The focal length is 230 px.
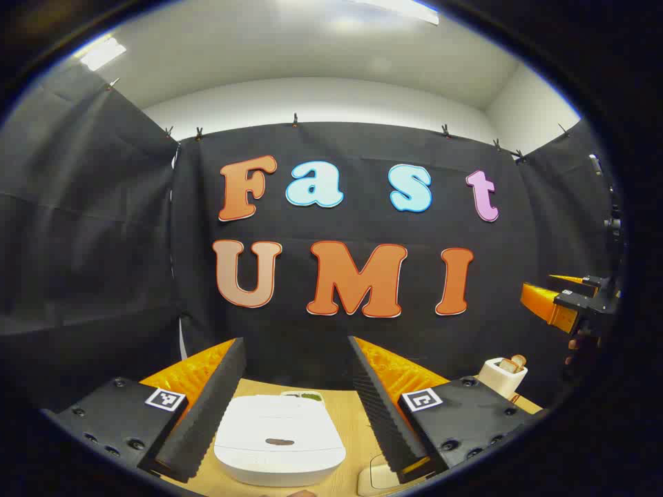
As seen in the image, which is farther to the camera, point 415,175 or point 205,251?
point 205,251

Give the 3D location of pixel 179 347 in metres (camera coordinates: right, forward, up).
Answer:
(-0.786, 0.864, -0.618)

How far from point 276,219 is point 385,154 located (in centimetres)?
58.7

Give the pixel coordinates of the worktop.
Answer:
(347, 421)

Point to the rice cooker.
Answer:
(278, 449)

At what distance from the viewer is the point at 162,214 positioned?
87.4cm

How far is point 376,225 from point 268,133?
78.5 centimetres

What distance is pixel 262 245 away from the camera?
893 mm

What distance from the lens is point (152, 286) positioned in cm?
73.2

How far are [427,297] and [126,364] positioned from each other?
3.972 feet

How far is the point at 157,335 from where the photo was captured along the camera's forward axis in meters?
0.701

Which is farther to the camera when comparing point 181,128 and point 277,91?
point 277,91

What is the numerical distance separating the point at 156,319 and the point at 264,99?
1651 millimetres

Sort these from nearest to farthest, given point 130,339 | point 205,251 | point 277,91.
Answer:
point 130,339, point 205,251, point 277,91

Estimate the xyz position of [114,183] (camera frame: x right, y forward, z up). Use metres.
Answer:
(-0.830, 0.513, 0.308)

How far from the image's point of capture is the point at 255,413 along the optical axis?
1.229ft

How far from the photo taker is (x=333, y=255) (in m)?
0.837

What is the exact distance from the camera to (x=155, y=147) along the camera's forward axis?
0.766 m

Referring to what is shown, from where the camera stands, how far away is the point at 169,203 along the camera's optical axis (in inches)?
37.00
